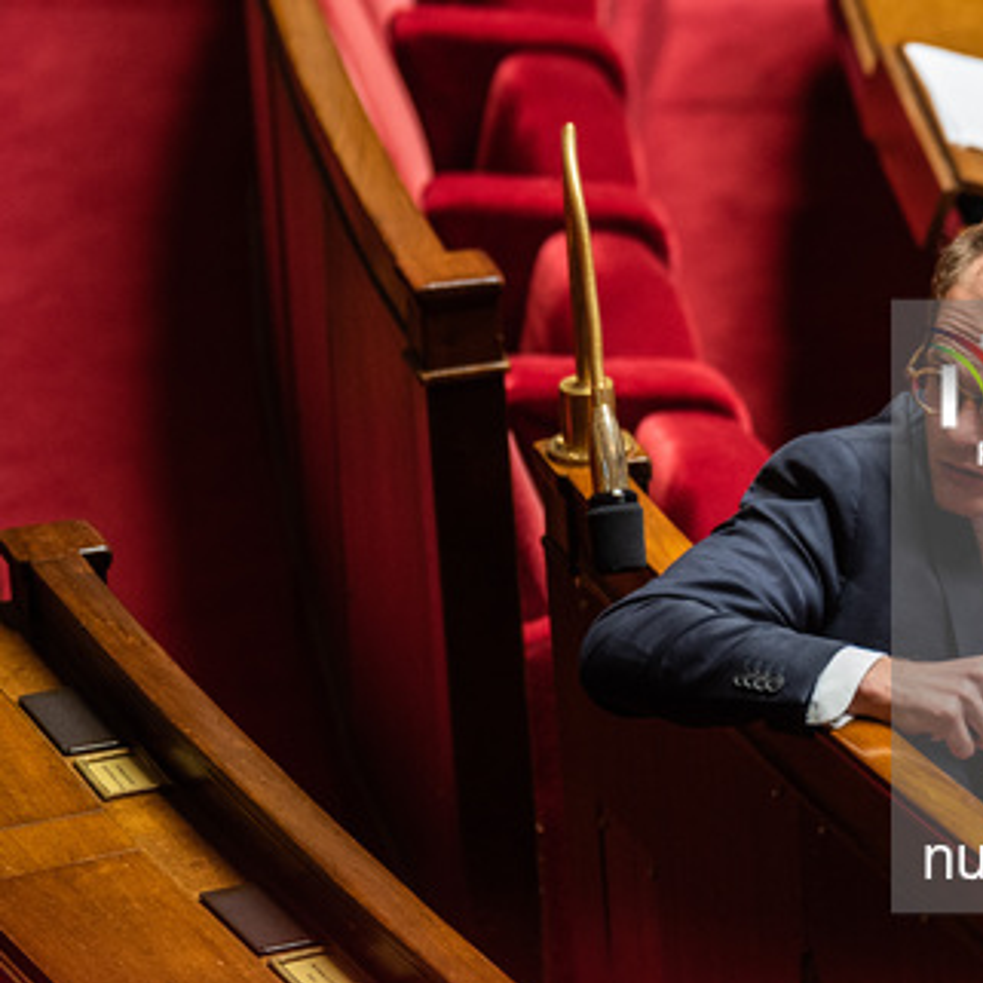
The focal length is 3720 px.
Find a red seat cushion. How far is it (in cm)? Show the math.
Pixel: (528, 225)
Endpoints: (424, 212), (666, 228)
Size in the image = √((666 - 424)² + (228 - 212)²) = 243 px
True size ≈ 26.6 cm
Depth = focal length · true size / size in the image = 3720 · 26.6 / 243 = 407.2 cm
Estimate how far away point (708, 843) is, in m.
3.19
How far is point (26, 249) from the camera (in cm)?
414.9
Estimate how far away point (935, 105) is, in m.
4.06
